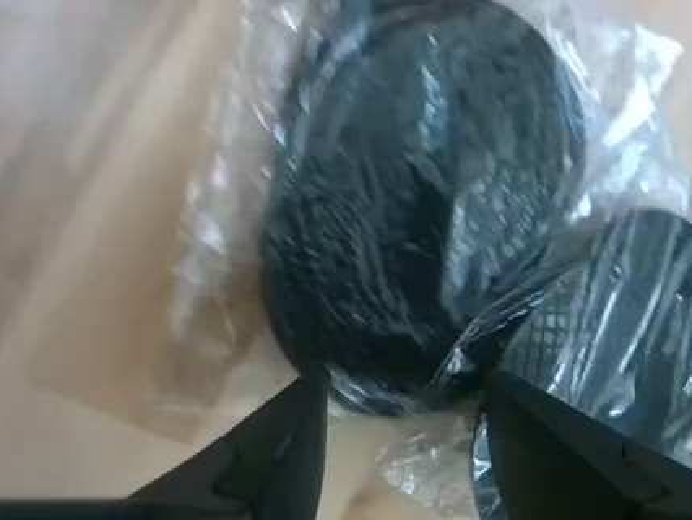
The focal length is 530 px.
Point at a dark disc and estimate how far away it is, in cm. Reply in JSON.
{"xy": [432, 145], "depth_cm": 11.8}
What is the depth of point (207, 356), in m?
0.116
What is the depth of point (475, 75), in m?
0.118
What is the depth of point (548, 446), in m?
0.077
